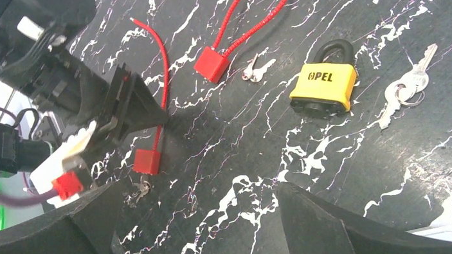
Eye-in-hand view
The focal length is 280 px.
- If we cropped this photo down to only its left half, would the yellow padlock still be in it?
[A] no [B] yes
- A
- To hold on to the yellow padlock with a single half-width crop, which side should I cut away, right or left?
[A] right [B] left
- B
